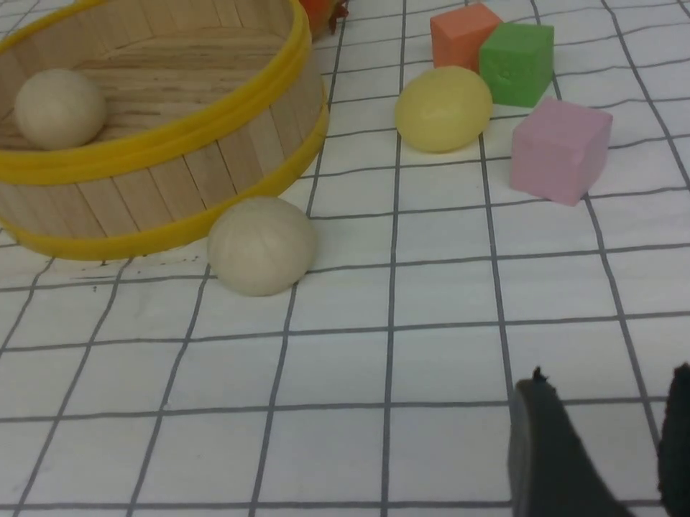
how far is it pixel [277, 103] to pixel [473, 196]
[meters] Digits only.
0.114
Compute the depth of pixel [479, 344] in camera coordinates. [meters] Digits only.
0.274
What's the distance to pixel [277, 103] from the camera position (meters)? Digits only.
0.345
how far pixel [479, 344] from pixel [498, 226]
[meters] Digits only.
0.073
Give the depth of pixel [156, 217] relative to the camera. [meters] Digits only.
0.337
